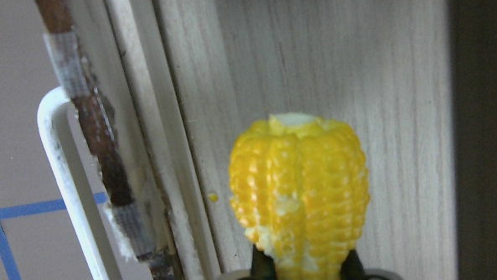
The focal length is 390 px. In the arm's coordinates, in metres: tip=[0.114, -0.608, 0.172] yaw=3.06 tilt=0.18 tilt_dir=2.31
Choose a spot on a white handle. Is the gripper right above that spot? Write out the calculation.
White handle: pixel (68, 197)
Going straight down, the gripper lands at: (300, 253)
Error right in the picture ≈ -0.099 m
Error up in the picture ≈ 0.019 m
Picture right, in the arm's axes = (cos(yaw), sin(yaw)) = (cos(3.06), sin(3.06)) = (-0.997, 0.082)
Picture up, in the arm's axes = (-sin(yaw), cos(yaw)) = (-0.082, -0.997)
Move = error right × picture right + error up × picture up = -0.099 × (-0.997, 0.082) + 0.019 × (-0.082, -0.997) = (0.097, -0.027) m
New position = tip + move = (0.114, -0.608) + (0.097, -0.027) = (0.211, -0.635) m
Distance to move = √(0.097² + (-0.027)²) = 0.101 m
Lined up (within 0.02 m)? 0.101 ≥ 0.02, so no
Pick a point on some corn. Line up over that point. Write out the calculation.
Corn: pixel (297, 189)
Going straight down, the gripper lands at: (300, 253)
Error right in the picture ≈ -0.005 m
Error up in the picture ≈ 0.041 m
Picture right, in the arm's axes = (cos(yaw), sin(yaw)) = (cos(3.06), sin(3.06)) = (-0.997, 0.082)
Picture up, in the arm's axes = (-sin(yaw), cos(yaw)) = (-0.082, -0.997)
Move = error right × picture right + error up × picture up = -0.005 × (-0.997, 0.082) + 0.041 × (-0.082, -0.997) = (0.002, -0.041) m
New position = tip + move = (0.114, -0.608) + (0.002, -0.041) = (0.116, -0.649) m
Distance to move = √(0.002² + (-0.041)²) = 0.041 m
Lined up already (within 0.02 m)? 0.041 ≥ 0.02, so no
